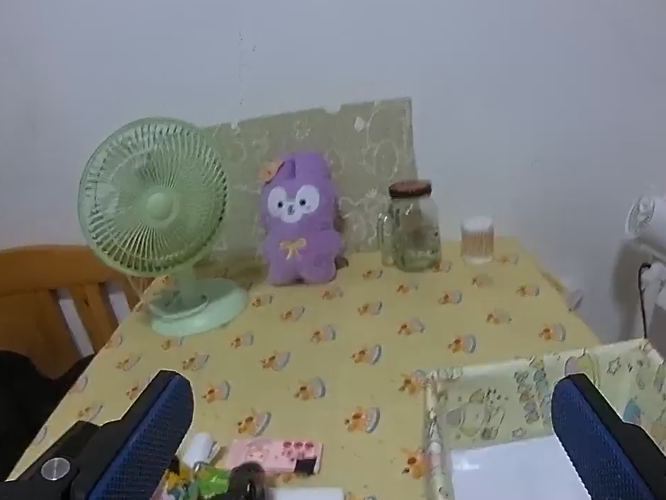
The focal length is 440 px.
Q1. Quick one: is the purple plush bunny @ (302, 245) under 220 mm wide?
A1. yes

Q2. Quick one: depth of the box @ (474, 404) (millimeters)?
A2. 323 mm

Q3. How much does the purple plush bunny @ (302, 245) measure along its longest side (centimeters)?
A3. 22.3 cm

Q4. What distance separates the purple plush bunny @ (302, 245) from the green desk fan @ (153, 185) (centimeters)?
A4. 27.3 cm

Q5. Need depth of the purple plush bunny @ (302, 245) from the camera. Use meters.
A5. 0.702 m

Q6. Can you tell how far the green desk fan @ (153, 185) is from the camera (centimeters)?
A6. 49.5 cm

